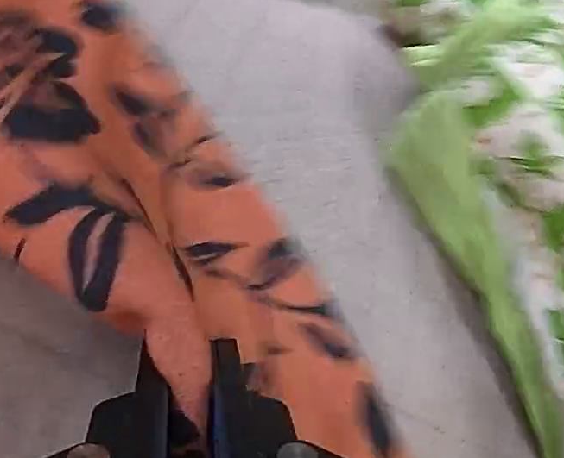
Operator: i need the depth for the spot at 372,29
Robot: 36.4 cm from the camera.
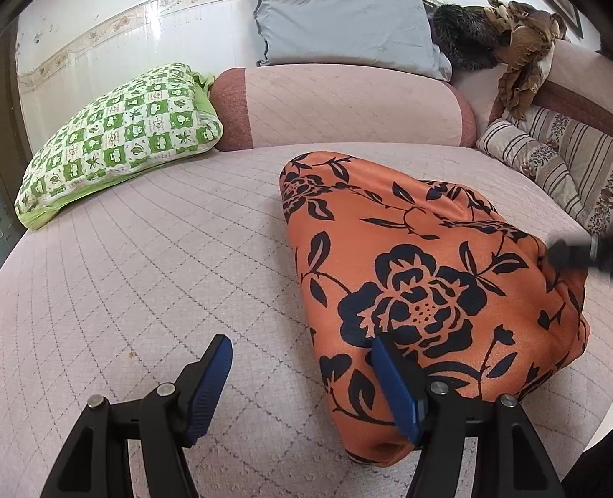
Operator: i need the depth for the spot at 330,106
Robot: 56.3 cm from the camera.
